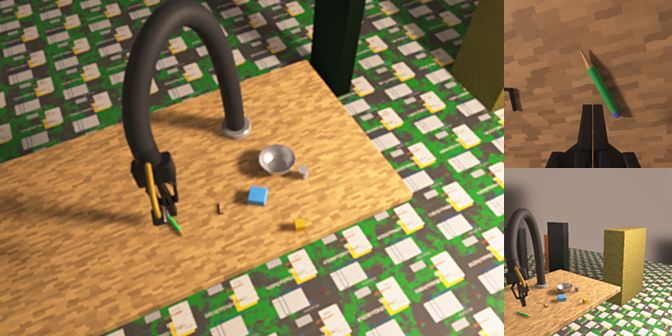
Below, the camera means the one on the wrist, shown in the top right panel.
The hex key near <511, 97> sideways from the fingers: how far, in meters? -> 0.106 to the left
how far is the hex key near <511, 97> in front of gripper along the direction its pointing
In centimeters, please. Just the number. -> 5.1
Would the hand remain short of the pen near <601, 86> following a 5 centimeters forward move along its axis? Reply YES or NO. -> NO
